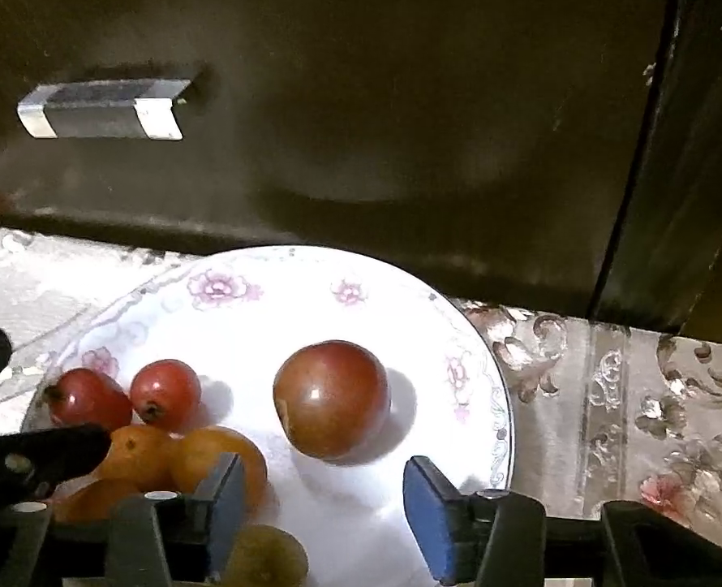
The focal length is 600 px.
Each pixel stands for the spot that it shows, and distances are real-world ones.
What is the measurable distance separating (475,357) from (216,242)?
5.92 inches

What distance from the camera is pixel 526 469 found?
8.39 inches

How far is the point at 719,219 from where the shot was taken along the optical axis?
0.680ft

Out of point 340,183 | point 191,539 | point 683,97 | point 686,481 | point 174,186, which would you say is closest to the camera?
point 191,539

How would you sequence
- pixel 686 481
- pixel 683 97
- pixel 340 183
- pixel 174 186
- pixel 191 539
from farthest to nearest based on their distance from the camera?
pixel 174 186 > pixel 340 183 > pixel 686 481 > pixel 683 97 > pixel 191 539

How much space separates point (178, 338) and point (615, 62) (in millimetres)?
205

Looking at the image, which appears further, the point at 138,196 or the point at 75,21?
the point at 138,196

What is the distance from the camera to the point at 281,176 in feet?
0.847

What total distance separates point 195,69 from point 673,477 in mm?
250

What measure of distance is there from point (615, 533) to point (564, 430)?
0.501 ft

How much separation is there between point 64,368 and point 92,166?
11.4 centimetres

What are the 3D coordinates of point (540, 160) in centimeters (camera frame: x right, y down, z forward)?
(6.8, -5.1, 21.8)

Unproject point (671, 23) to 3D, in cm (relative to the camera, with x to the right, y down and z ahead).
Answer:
(10.2, -8.9, 16.4)

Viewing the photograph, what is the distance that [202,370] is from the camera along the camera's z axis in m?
0.246

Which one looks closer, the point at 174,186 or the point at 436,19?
the point at 436,19

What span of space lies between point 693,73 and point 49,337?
11.91 inches

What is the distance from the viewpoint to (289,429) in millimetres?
203

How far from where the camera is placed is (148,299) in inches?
9.79

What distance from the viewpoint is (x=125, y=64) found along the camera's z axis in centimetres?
23.1

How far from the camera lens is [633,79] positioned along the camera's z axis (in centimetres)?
18.4

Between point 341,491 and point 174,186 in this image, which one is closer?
point 341,491

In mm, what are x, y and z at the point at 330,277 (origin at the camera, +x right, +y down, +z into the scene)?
(-13, -7, 254)

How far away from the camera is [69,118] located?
0.237 meters
